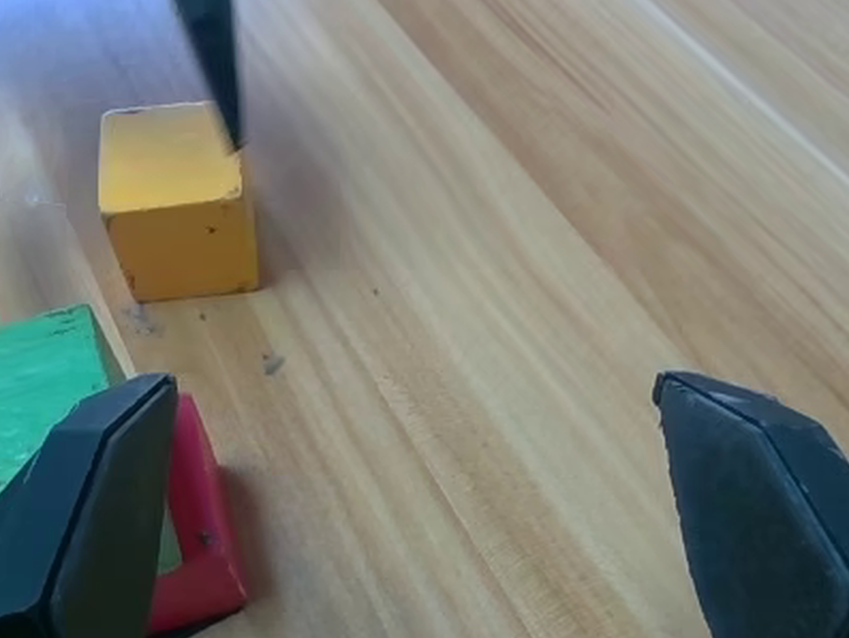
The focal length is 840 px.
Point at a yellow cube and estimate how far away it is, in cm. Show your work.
Location: (176, 206)
Opposite edges: (165, 107), (185, 297)
Size in pixels = √((185 − 165)² + (297 − 107)²) = 191 px
Physical size ≈ 5.5 cm
Distance = focal length × physical size ÷ size in pixels = 840 × 5.5 ÷ 191 = 24.2 cm
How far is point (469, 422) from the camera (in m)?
0.23
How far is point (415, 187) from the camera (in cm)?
27.7
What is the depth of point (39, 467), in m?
0.10
